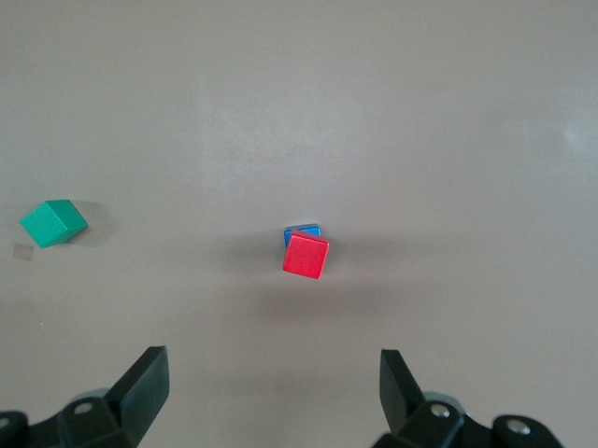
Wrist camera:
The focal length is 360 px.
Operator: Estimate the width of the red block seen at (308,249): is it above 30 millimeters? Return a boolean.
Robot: True
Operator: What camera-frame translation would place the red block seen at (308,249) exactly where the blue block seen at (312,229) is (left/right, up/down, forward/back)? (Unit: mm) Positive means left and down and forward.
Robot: -6, -25, +44
